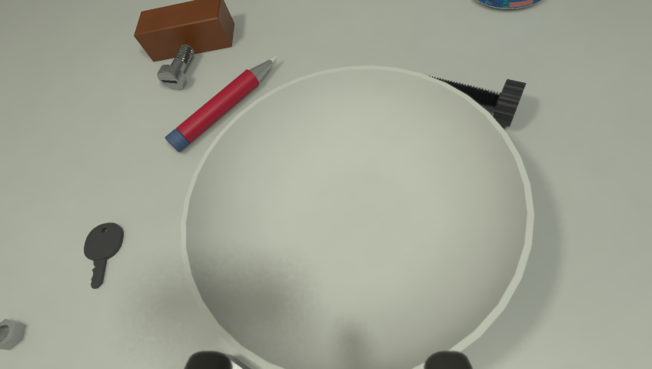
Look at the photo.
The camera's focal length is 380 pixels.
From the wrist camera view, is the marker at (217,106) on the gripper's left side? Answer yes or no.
Yes.
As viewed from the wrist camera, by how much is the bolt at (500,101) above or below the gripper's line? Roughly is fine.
5 centimetres up.
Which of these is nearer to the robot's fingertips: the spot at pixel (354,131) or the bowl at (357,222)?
The bowl at (357,222).
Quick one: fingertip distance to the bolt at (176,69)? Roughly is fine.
Approximately 29 centimetres.
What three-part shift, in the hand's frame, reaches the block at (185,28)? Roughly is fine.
12 centimetres to the left, 10 centimetres up, 28 centimetres forward.
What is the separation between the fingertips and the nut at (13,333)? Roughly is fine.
Approximately 25 centimetres.
